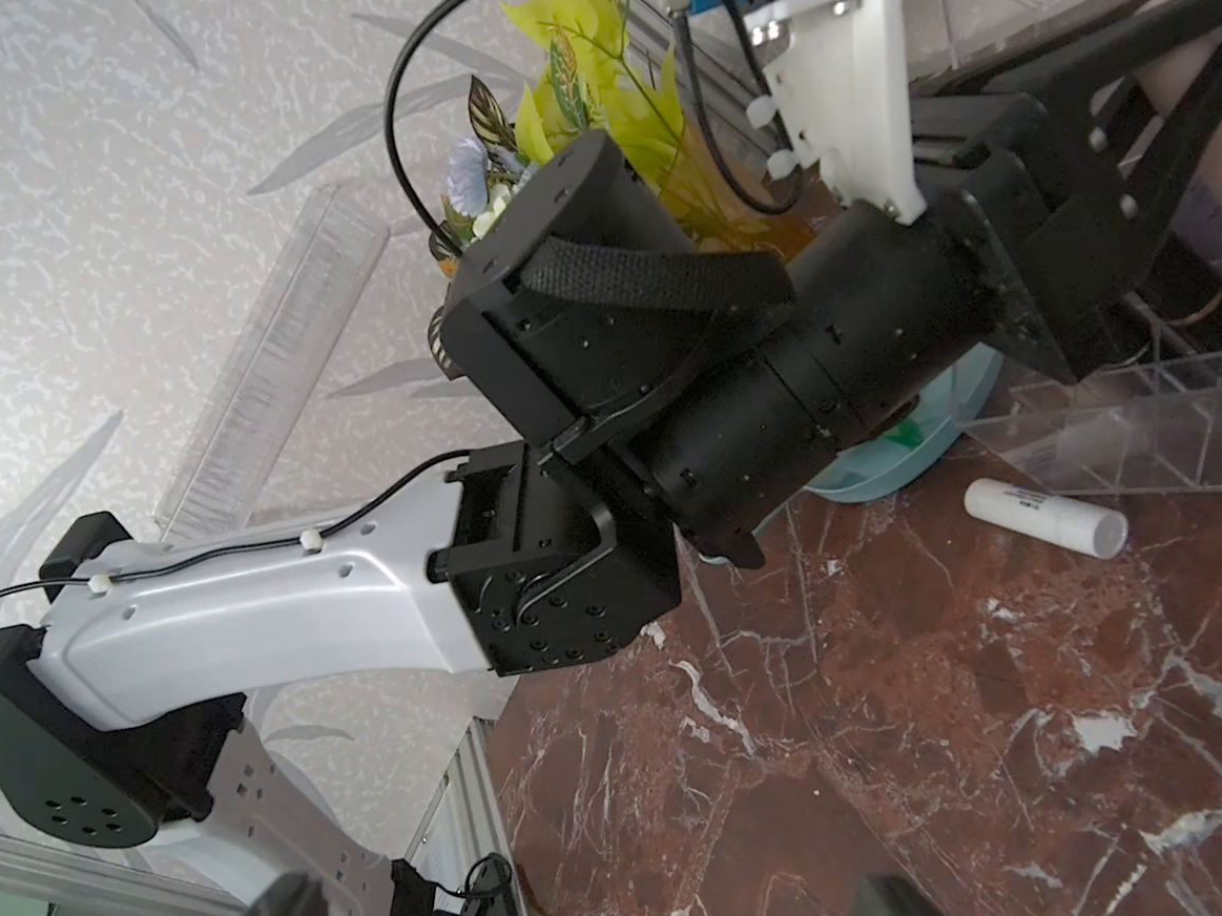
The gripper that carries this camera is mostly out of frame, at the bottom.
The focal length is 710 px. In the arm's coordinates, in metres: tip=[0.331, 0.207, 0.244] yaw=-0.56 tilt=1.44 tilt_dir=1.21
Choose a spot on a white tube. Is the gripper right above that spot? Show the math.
White tube: pixel (1046, 518)
Where the gripper would land: below the image
Error right in the image: about 0.023 m
Error up in the image: about 0.189 m
Image right, in the arm's axes = (cos(yaw), sin(yaw)) = (cos(-0.56), sin(-0.56)) = (0.847, -0.531)
Image up, in the arm's axes = (-sin(yaw), cos(yaw)) = (0.531, 0.847)
Move = error right * image right + error up * image up = 0.023 * (0.847, -0.531) + 0.189 * (0.531, 0.847) = (0.120, 0.148) m
Goal = tip + move = (0.331, 0.207) + (0.120, 0.148) = (0.451, 0.355) m
Distance to move = sqrt(0.120^2 + 0.148^2) = 0.191 m
Lined up (within 0.02 m)? 0.191 >= 0.02, so no
